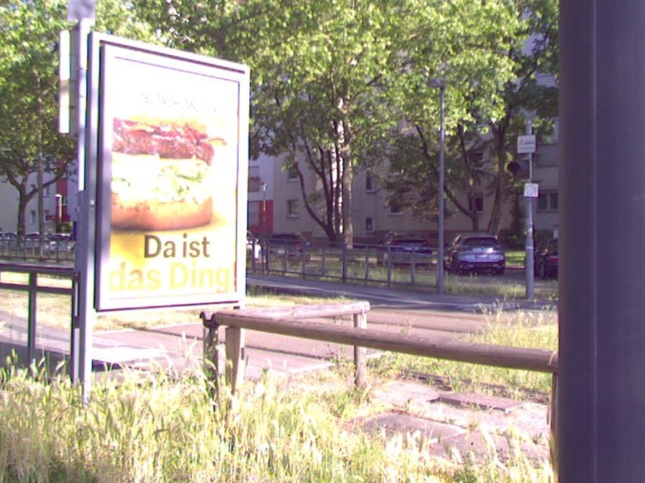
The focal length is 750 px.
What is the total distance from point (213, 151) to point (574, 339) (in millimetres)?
5134

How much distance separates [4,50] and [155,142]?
29.4 m

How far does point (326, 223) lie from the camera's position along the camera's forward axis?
5111 cm

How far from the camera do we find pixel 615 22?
6.25ft

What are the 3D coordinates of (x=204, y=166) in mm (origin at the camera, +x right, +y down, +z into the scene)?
(-939, -581, 5996)

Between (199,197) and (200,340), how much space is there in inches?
164

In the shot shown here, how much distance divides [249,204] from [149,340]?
402 cm

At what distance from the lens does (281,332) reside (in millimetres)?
10569

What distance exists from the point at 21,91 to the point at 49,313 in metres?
24.3

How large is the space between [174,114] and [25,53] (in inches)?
1099

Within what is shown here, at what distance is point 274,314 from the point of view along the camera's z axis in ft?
17.0

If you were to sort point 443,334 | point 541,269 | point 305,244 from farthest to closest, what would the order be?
point 541,269
point 305,244
point 443,334

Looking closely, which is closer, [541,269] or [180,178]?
[180,178]

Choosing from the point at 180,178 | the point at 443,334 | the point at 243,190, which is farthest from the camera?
the point at 443,334

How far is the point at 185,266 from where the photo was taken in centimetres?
589

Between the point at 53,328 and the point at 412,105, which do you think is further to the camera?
the point at 412,105

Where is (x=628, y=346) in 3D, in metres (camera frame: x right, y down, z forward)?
(3.39, 1.13, 8.28)

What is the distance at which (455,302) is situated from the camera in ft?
49.6

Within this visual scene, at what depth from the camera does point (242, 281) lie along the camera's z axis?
6275mm

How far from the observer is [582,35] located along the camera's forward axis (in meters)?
1.98

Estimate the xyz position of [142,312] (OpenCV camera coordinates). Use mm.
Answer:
(-1338, 509, 5660)

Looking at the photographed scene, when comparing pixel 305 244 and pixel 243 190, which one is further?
pixel 305 244

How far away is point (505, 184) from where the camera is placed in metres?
42.2
